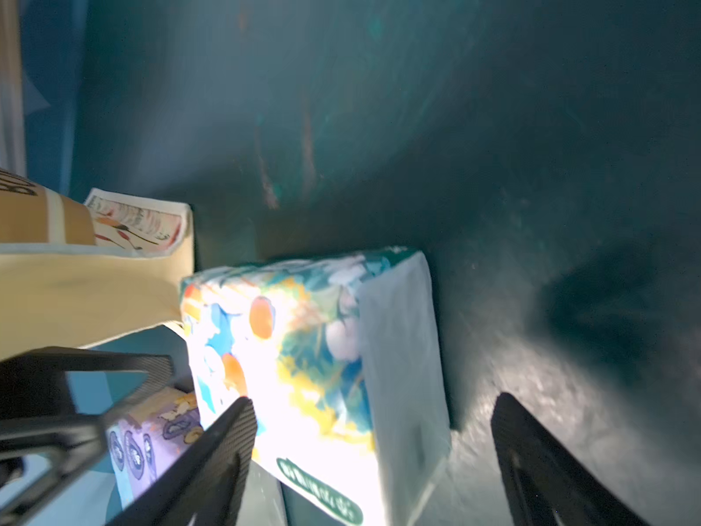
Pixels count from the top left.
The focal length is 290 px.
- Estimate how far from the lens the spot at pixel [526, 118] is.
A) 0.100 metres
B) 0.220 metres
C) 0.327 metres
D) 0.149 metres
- A
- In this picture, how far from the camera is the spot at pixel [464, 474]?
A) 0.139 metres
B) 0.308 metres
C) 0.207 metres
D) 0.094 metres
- A
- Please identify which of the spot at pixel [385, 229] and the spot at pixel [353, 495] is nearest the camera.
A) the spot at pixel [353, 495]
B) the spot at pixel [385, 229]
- A
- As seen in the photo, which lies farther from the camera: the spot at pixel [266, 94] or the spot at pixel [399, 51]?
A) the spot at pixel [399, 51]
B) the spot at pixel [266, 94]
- B
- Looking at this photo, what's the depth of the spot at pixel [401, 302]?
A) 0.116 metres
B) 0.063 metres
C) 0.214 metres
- A
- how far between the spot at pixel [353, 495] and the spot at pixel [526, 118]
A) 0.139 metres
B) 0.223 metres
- A
